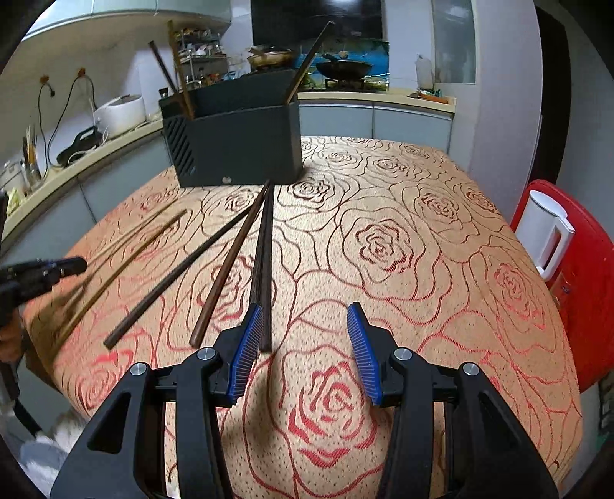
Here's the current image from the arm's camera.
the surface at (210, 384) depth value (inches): 2.6
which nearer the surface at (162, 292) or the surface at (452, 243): surface at (162, 292)
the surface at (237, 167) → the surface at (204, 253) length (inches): 6.4
